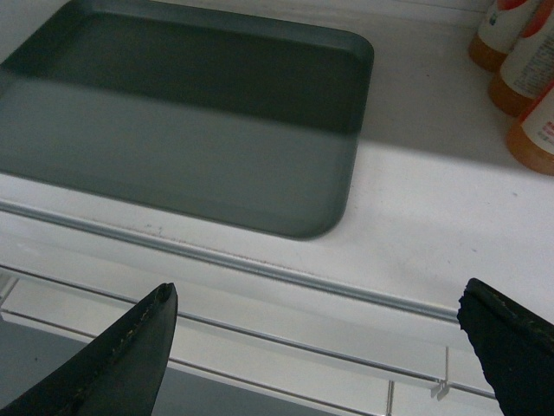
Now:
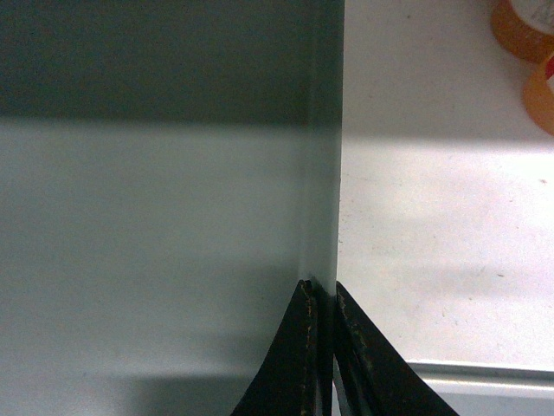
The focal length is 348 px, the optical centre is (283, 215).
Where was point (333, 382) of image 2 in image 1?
on the gripper
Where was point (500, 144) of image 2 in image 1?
[485, 165]
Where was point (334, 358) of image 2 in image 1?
on the gripper
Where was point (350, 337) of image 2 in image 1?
on the gripper
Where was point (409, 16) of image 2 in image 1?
[427, 76]
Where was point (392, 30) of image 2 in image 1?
[414, 83]
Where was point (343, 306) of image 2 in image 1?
on the gripper
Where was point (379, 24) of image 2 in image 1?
[405, 78]
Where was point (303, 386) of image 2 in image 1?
on the gripper
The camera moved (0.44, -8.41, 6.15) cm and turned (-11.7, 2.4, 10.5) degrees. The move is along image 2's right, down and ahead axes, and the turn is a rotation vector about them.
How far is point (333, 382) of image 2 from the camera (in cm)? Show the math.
Same point in image 1: it moves with the camera, so can't triangulate
Estimated depth ≈ 7.9 cm
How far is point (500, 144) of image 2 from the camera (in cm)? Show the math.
Same point in image 1: (485, 165)
Lens distortion: small
Corrected for the turn = (485, 165) rotated by (11.7, -2.4, -10.5) degrees = (458, 55)
Parallax in y = 55 - 144 = -89 px
Pixels from centre = 55 - 215 = -160 px
Depth = (focal length * move down - pixels from centre * move ahead) / parallax = (348 * (-8.41) - (-160) * 6.15) / (-89) = (-2926.68 - (-984)) / (-89) = -1942.68 / (-89) = 21.8 cm
